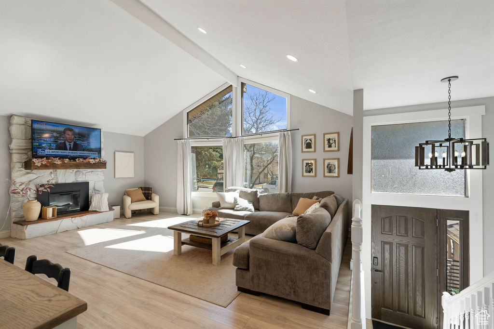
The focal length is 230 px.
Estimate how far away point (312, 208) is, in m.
3.406
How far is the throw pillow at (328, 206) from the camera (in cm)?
327.3
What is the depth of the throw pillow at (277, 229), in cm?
253.5
